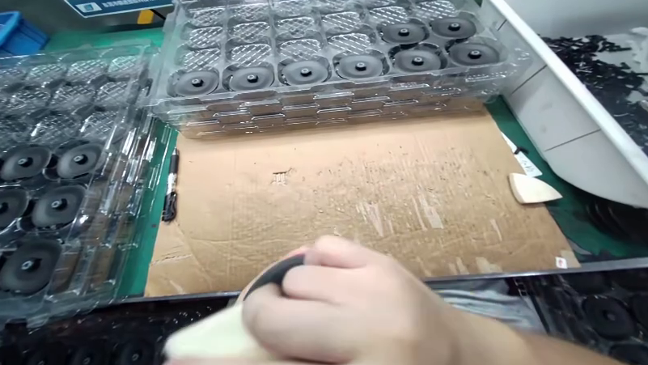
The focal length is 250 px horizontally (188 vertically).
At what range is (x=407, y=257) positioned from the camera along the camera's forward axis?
34.0 cm

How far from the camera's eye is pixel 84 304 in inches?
10.96

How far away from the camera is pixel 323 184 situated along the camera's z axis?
14.23 inches

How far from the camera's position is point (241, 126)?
365mm

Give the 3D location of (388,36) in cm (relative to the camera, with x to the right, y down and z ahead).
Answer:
(9.5, -27.7, 31.5)

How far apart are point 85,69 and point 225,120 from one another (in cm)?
29.6

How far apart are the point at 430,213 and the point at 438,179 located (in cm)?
6.0

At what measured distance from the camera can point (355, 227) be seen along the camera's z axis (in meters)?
0.349

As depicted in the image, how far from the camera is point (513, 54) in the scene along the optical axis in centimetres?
28.5

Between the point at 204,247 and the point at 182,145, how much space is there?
20.5cm

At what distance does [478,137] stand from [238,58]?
39.2 cm

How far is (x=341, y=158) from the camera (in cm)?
37.0

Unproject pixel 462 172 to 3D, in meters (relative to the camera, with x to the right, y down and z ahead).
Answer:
(0.189, -0.021, 0.360)

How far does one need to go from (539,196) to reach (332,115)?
297mm

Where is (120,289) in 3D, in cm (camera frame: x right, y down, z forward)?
(-23.9, 16.0, 32.6)

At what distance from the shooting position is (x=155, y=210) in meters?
0.366

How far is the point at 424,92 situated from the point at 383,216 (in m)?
0.228

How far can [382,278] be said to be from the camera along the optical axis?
0.127 metres
